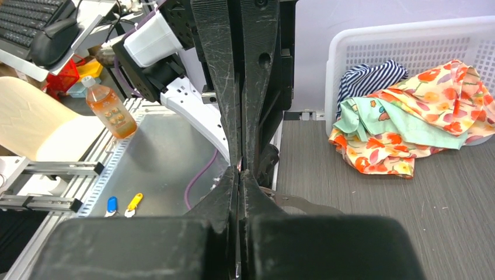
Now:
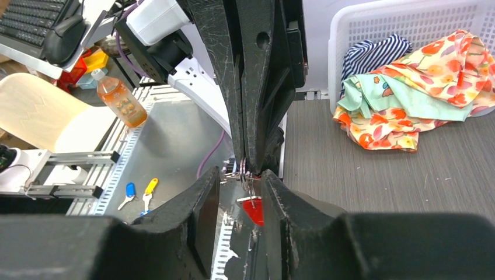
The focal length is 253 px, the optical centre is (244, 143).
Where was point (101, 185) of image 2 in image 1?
[81, 198]
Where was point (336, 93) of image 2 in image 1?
[332, 115]
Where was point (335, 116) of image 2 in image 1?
[331, 138]
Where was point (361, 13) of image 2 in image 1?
[359, 37]
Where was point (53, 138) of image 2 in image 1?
[36, 146]
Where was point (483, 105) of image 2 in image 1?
[478, 135]
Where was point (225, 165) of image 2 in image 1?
[216, 182]
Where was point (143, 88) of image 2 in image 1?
[135, 99]
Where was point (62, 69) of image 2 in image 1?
[49, 72]
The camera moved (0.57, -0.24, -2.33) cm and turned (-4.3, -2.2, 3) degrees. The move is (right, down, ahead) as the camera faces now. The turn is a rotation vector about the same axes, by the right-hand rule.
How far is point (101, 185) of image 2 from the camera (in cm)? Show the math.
Same point in image 1: (81, 198)
Lens distortion: small
With the camera's turn undone = (81, 198) rotated by (4.3, 2.2, -3) degrees = (99, 185)
Shift in x = 99 − 101 = -2 px, too small to triangulate
Depth by eye ≈ 72.2 cm
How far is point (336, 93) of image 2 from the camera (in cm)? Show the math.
Same point in image 1: (332, 115)
Lens distortion: small
With the camera's turn undone = (332, 115) rotated by (4.3, 2.2, -3) degrees = (342, 90)
Shift in x = 342 − 336 = 6 px, too small to triangulate
Depth by eye ≈ 62.0 cm
